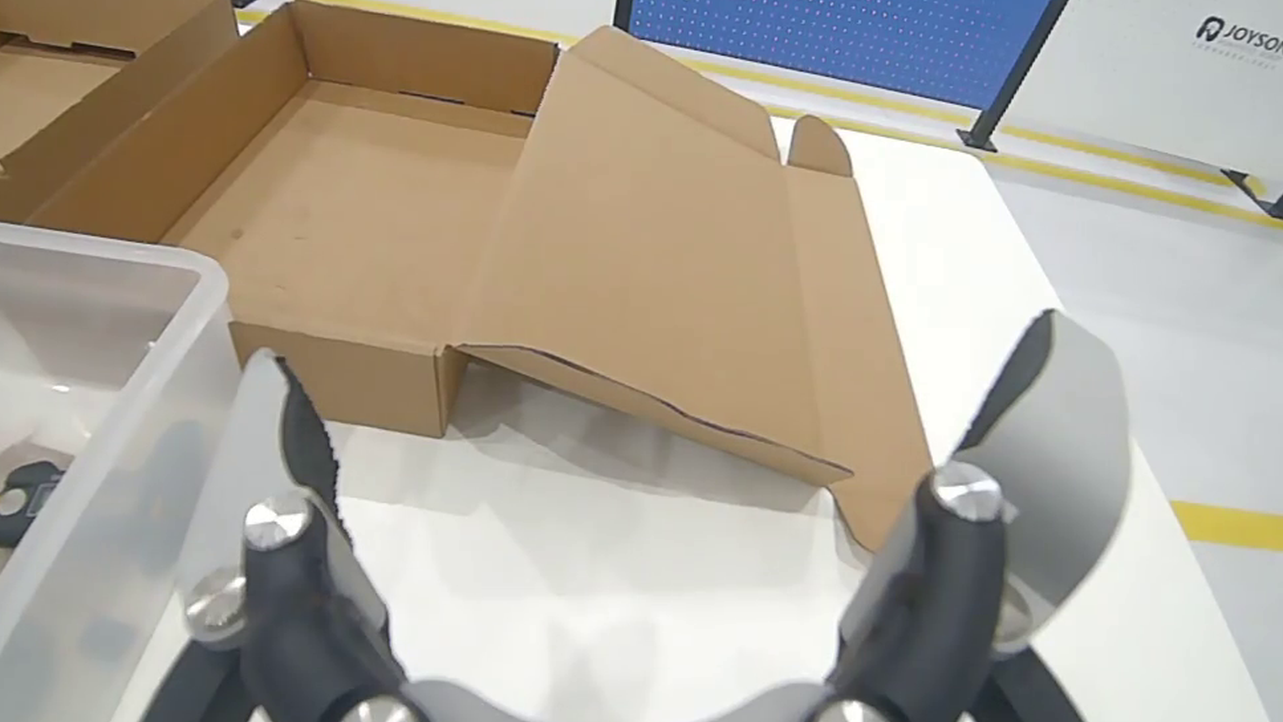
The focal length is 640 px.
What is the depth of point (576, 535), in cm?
29.4
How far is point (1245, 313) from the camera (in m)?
1.891
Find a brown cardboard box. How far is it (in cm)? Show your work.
Pixel: (633, 248)
Edges: (118, 139), (894, 324)
Size in the image = √((894 − 118)² + (324 − 139)²) = 798 px
Physical size ≈ 48.3 cm
Distance = focal length × physical size ÷ size in the image = 640 × 48.3 ÷ 798 = 38.7 cm
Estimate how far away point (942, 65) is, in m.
2.359
